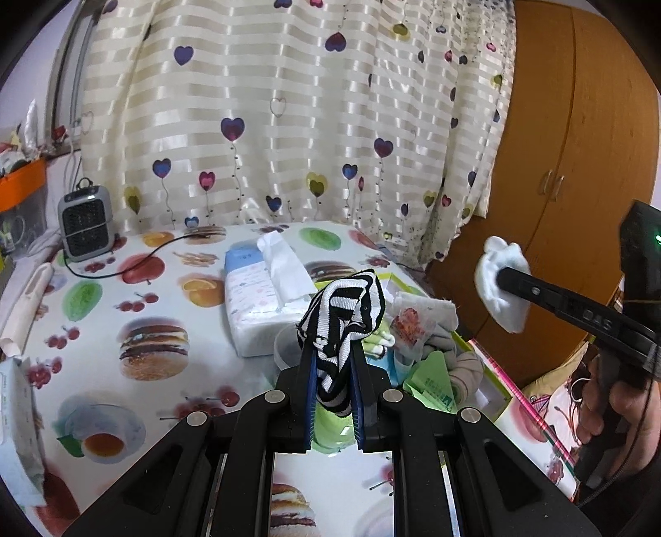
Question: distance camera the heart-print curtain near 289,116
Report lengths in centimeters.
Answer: 53.1 centimeters.

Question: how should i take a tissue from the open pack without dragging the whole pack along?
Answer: hold the pack down, pull gently

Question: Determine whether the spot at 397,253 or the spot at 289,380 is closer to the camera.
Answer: The spot at 289,380.

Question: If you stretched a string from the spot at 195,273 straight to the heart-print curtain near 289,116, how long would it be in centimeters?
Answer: 44.4 centimeters.

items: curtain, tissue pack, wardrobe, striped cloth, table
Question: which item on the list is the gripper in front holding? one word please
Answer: cloth

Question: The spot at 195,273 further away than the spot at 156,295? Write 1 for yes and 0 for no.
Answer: 1

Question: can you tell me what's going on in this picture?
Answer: a black gripper holds up a striped piece of fabric over a cluttered table with a food-print cover, while a hand at the right works another gripper that holds something white.

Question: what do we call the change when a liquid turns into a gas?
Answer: evaporation, or vaporization

